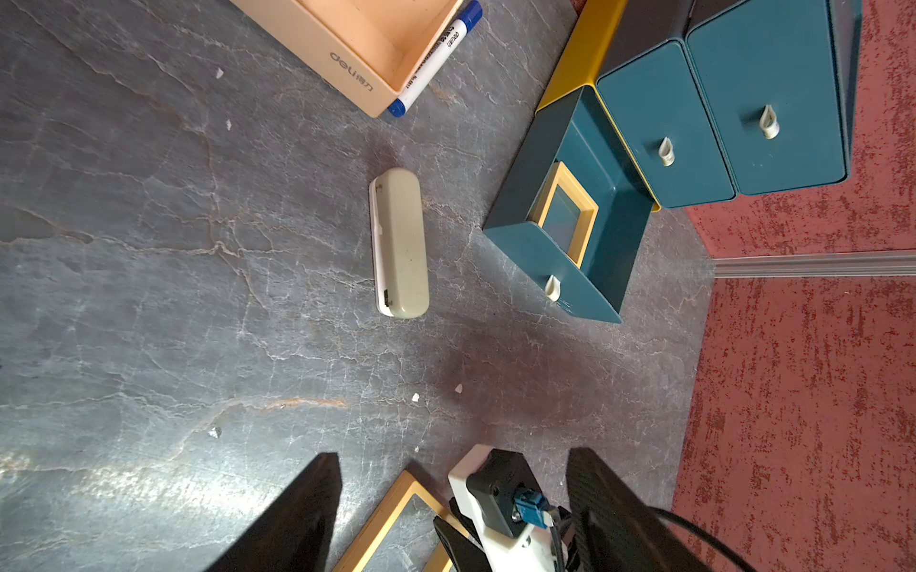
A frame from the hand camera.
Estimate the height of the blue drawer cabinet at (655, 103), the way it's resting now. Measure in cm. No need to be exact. 14 centimeters
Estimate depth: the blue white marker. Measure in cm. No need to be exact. 29 centimeters
